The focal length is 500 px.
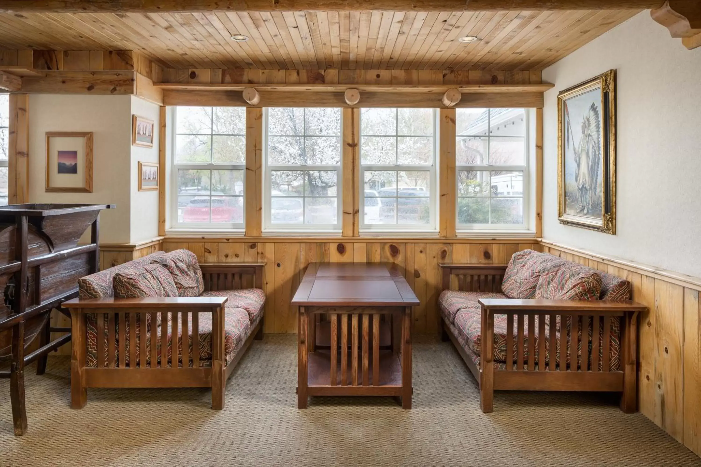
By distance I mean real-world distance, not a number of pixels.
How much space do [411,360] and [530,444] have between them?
2.48ft

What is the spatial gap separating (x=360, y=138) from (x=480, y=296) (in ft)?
5.75

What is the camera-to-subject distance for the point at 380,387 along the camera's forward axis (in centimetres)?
294

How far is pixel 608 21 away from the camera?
3.16m

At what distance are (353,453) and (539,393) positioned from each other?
4.64ft

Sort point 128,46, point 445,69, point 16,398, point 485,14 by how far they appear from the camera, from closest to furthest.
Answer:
point 16,398
point 485,14
point 128,46
point 445,69

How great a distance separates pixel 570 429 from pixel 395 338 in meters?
1.81

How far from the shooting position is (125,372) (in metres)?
2.94

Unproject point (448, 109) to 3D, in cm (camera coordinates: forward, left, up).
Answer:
(453, -88, 112)

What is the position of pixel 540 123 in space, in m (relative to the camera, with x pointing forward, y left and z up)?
(4.53, -1.71, 0.99)

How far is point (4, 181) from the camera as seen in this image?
410 cm

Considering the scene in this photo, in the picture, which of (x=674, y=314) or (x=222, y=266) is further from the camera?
(x=222, y=266)

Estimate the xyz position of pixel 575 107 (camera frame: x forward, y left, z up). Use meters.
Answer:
(3.80, -1.70, 0.95)

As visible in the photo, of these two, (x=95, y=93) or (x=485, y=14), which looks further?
(x=95, y=93)

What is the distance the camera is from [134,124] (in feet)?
12.9

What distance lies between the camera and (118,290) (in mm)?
2994

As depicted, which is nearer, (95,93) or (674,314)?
(674,314)

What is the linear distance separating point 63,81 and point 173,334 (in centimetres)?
230

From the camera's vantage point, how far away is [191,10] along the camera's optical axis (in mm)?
2605

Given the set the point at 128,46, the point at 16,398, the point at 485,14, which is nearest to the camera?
the point at 16,398

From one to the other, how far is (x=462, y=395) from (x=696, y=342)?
4.29ft

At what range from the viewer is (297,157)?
15.3 ft

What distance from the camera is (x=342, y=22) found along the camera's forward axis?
129 inches
